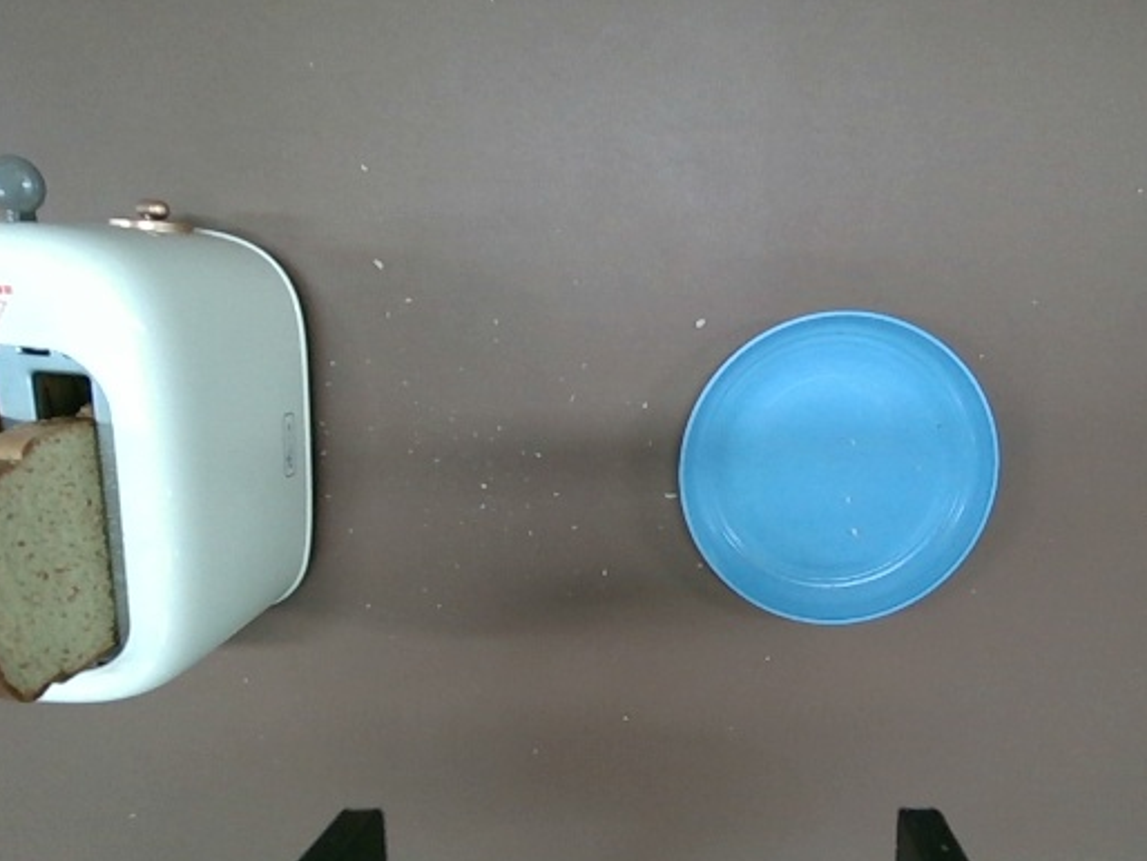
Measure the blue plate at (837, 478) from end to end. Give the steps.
Actual size ≈ 19.9 cm
Edges: (724, 581), (951, 354)
Apparent size = sqrt((951 - 724)^2 + (581 - 354)^2) = 321 px
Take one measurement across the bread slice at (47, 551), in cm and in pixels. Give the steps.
Actual size ≈ 11.2 cm
Edges: (47, 420), (47, 685)
Apparent size = 685 - 420 = 265 px
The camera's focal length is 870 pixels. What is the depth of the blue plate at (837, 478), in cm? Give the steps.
Depth = focal length * actual size / apparent size = 870 * 19.9 / 321 = 53.9 cm
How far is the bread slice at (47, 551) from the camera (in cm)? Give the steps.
Depth = focal length * actual size / apparent size = 870 * 11.2 / 265 = 36.8 cm
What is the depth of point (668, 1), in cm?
48.9
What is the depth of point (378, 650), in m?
0.584
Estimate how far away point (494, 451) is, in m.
0.552
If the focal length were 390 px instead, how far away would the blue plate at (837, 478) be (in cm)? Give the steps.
Depth = focal length * actual size / apparent size = 390 * 19.9 / 321 = 24.2 cm
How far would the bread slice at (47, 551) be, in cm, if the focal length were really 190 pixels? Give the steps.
Depth = focal length * actual size / apparent size = 190 * 11.2 / 265 = 8.0 cm
